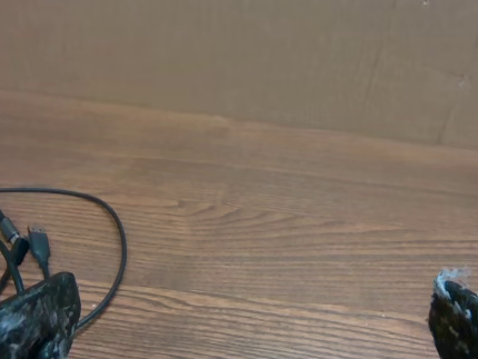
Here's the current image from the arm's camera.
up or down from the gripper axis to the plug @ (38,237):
down
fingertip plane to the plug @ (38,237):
18.6cm
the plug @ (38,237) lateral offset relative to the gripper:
left 19.6cm
